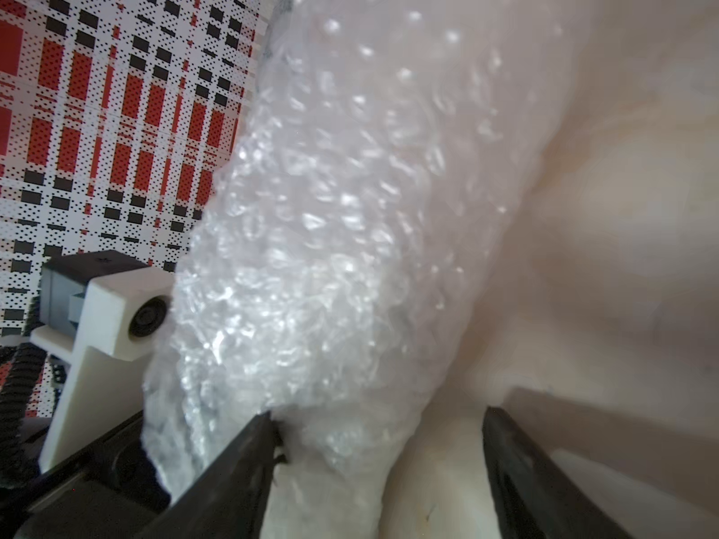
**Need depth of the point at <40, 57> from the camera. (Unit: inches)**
The depth is 19.7 in.

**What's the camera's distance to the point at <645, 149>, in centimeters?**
Roughly 7.2 cm.

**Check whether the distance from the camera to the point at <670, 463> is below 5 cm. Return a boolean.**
False

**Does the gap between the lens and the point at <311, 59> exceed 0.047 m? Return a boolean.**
True

